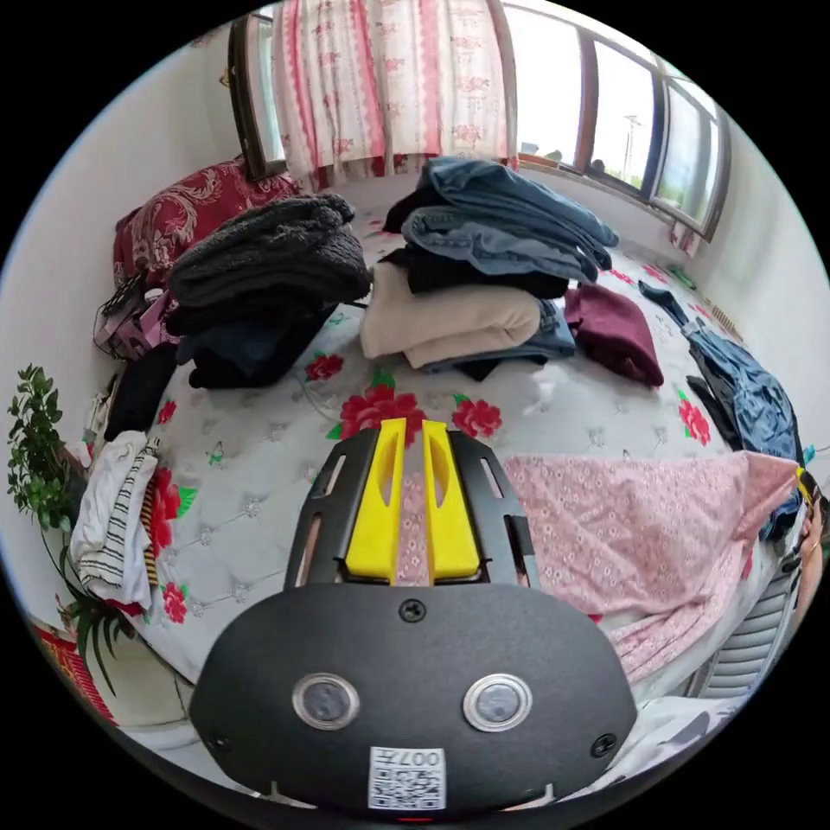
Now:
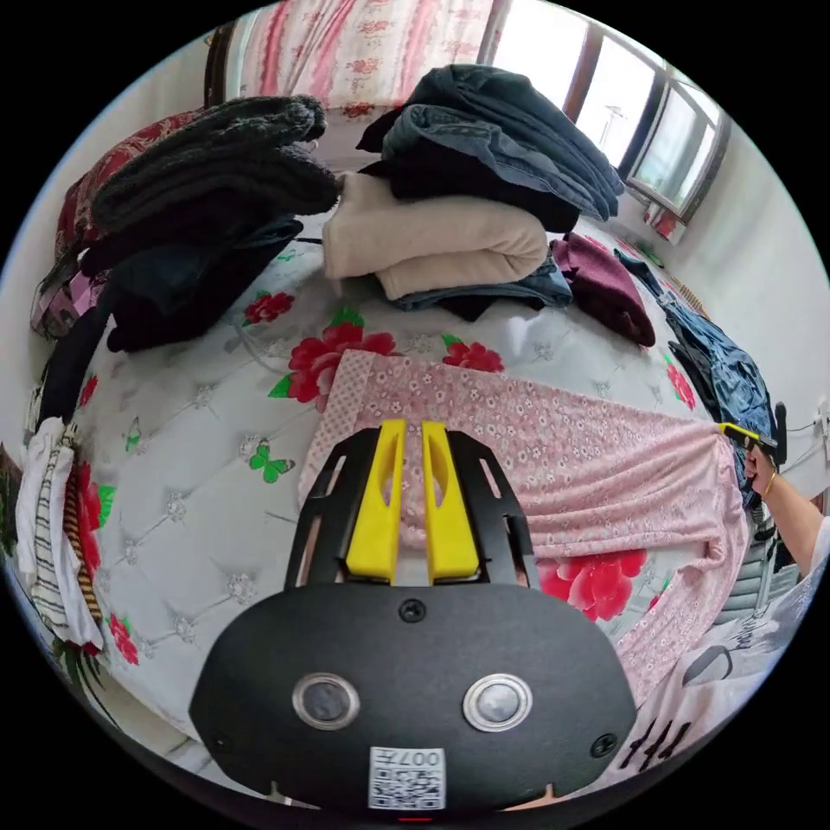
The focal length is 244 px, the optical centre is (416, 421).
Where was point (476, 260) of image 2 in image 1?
[479, 336]
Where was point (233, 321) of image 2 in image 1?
[297, 376]
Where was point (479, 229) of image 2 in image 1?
[475, 314]
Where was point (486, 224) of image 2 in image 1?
[481, 309]
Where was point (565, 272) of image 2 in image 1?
[571, 324]
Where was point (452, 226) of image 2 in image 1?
[454, 315]
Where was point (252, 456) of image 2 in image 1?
[312, 479]
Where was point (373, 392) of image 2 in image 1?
hidden
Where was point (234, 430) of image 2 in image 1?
[300, 460]
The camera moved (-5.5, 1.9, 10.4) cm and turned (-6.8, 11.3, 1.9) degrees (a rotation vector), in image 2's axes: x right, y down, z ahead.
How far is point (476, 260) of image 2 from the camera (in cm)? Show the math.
Match in image 1: (479, 336)
Lens distortion: too large to triangulate
Depth ≈ 27.7 cm
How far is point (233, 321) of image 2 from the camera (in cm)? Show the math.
Match in image 1: (297, 376)
Lens distortion: too large to triangulate
Depth ≈ 30.0 cm
